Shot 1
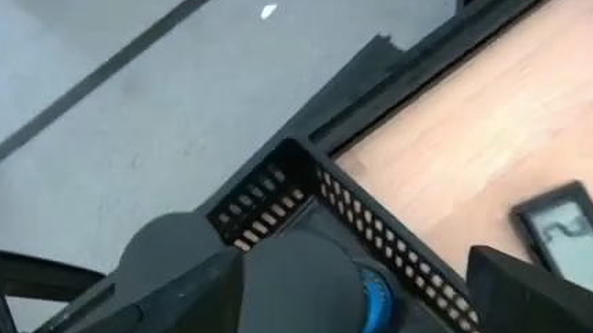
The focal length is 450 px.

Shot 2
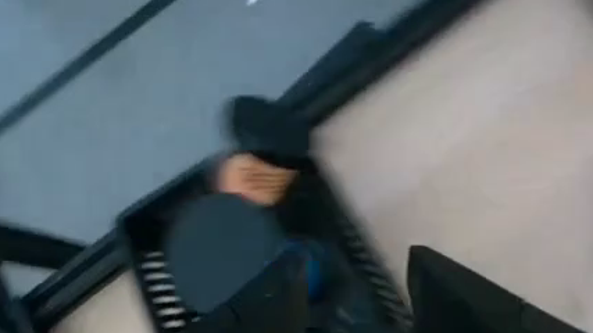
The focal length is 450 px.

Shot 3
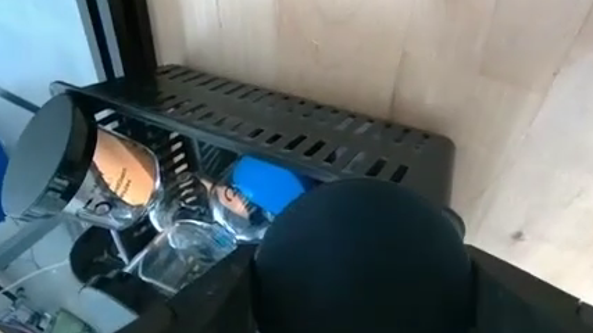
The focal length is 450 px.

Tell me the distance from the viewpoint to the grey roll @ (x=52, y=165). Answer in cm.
about 16 centimetres
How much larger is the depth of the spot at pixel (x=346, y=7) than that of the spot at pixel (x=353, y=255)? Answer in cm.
about 6 centimetres
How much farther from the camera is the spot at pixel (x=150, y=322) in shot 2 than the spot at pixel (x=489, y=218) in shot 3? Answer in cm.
4 centimetres
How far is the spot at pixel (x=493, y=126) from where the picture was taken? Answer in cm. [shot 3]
about 15 centimetres
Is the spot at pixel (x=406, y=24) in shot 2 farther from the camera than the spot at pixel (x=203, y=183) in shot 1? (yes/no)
no
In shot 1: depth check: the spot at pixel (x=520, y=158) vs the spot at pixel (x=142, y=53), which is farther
the spot at pixel (x=142, y=53)
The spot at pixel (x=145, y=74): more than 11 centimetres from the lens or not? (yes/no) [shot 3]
yes
